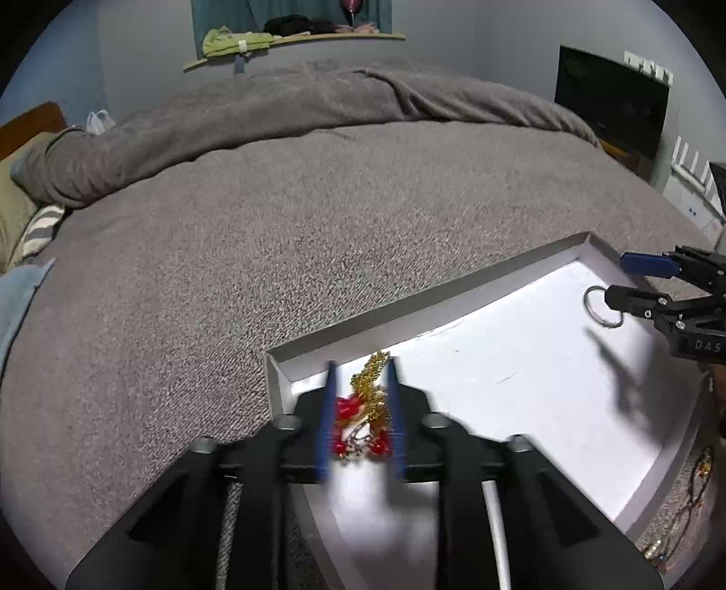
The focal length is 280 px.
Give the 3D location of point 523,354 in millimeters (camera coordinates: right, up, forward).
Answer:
(107, -36, 162)

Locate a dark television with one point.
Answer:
(610, 100)

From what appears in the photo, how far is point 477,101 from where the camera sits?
0.523 meters

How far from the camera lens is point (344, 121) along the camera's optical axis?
0.498 m

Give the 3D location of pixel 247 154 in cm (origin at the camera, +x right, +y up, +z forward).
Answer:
(-21.0, 26.7, 43.2)

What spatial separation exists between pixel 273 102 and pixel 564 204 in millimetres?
571

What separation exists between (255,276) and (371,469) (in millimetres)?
174

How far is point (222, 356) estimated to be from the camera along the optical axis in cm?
17.3

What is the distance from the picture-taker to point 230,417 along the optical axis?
14.5 centimetres

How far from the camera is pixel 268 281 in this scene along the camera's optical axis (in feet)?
0.716

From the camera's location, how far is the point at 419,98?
491mm

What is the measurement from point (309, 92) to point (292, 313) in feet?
1.768

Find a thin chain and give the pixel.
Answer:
(694,489)

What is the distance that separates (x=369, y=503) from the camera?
11.3 cm

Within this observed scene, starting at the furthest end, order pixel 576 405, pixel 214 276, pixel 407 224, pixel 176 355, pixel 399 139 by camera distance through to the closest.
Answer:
1. pixel 399 139
2. pixel 407 224
3. pixel 214 276
4. pixel 176 355
5. pixel 576 405

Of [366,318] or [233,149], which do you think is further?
[233,149]

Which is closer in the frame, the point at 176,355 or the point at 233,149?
the point at 176,355

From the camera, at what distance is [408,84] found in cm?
48.9
